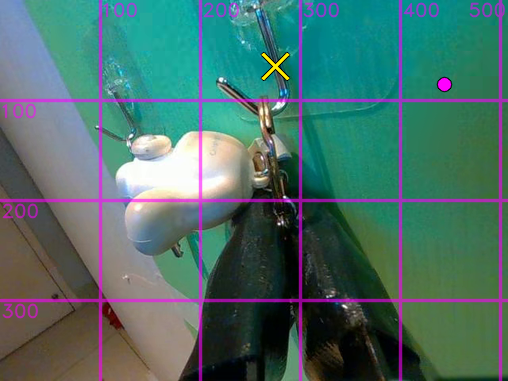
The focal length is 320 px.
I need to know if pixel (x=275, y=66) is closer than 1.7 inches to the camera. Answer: no
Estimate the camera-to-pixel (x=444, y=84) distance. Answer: Close to 2.6 inches.
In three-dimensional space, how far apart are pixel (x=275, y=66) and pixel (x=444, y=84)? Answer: The distance is about 1.6 inches.
